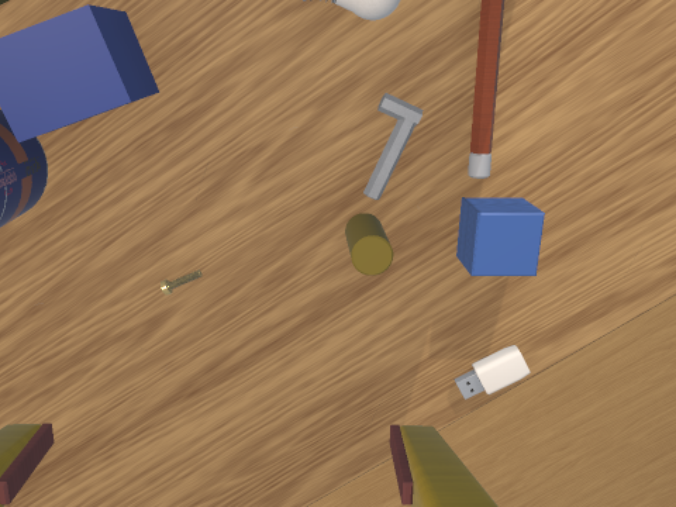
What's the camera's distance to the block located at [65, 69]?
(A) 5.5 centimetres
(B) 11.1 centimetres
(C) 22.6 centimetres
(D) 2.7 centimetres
C

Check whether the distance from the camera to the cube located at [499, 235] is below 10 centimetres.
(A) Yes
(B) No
B

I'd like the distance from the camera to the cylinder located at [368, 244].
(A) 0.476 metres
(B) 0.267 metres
B

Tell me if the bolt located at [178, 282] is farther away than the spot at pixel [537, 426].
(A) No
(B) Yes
A

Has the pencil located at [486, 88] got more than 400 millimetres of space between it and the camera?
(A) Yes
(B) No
B

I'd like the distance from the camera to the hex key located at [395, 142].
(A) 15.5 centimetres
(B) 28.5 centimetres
B

